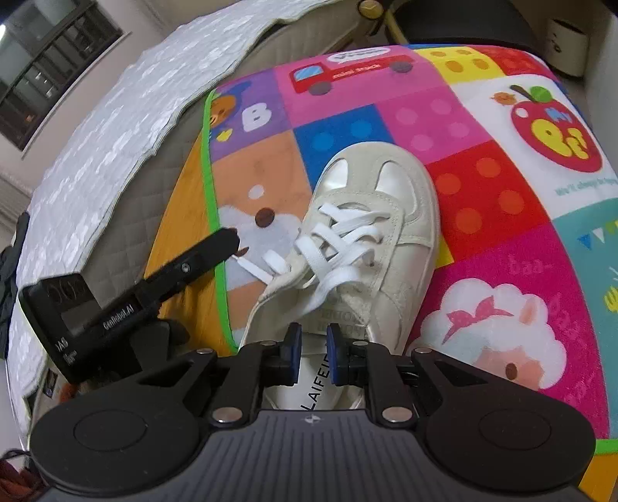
- Please give distance of the colourful patchwork play mat seen at (483,193) from pixel (446,385).
[A] 16.1 in
[B] 8.2 in
- [B] 8.2 in
- Please give distance of pixel (301,202) from pixel (444,204).
[A] 5.2 in
[B] 9.3 in
- [A] 5.2 in
- Please give distance of pixel (342,233) from pixel (425,147).
[A] 3.2 in
[B] 6.1 in
- [B] 6.1 in
